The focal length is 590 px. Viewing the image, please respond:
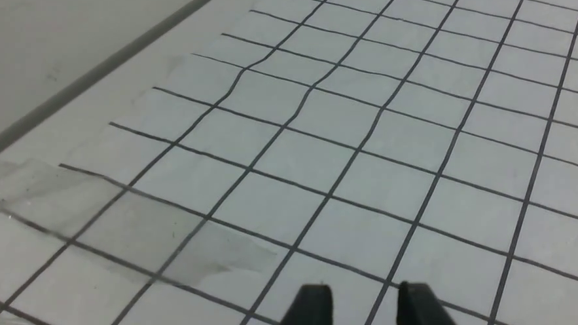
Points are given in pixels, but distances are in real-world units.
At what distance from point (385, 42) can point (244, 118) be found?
130 millimetres

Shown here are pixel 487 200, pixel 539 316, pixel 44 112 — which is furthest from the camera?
pixel 44 112

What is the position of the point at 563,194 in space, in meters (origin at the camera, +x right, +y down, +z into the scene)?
(0.143, 0.017, 0.299)

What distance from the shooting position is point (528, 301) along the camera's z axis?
24.9 centimetres

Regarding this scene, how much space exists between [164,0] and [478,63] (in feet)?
0.793

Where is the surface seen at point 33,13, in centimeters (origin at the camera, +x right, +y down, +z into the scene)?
(-18.4, -10.8, 45.2)

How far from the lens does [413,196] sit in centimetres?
30.0

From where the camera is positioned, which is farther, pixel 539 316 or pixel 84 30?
pixel 84 30

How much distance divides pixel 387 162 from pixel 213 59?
0.149 meters

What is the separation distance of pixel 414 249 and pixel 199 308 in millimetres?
101

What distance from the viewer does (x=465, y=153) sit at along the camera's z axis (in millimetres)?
326

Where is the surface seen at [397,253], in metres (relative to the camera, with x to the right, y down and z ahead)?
(0.050, 0.043, 0.272)

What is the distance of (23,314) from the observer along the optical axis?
254 millimetres

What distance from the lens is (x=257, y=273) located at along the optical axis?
0.266m

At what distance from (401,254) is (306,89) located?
0.144 metres

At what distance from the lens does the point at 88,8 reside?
0.457 m

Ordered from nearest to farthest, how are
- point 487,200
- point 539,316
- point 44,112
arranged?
1. point 539,316
2. point 487,200
3. point 44,112

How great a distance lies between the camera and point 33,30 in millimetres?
432

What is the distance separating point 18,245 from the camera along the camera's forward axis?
0.928 ft

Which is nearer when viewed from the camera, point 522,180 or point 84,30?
point 522,180

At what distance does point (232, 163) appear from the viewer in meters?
0.323

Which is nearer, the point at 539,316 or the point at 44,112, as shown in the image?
the point at 539,316

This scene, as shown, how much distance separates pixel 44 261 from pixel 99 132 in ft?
0.303
